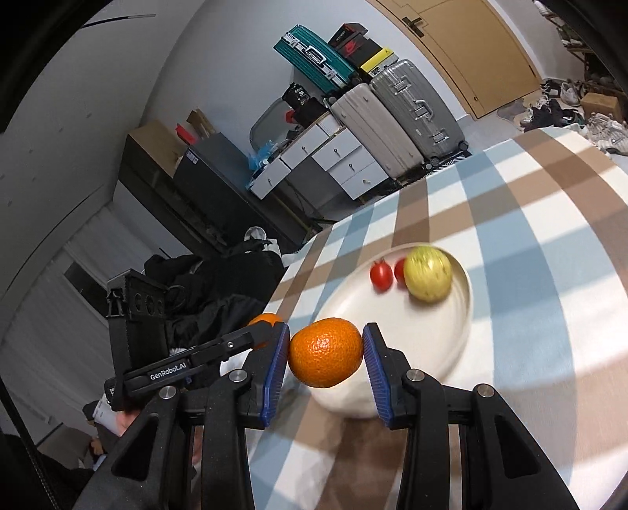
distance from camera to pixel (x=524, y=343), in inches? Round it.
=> 5 in
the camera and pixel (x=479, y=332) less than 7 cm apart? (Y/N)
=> N
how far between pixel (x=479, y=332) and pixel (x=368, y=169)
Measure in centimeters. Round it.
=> 180 cm
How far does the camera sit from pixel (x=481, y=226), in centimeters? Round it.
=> 25 cm
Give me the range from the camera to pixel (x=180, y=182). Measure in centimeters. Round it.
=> 212 cm
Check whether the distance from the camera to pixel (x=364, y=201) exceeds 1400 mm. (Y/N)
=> Y
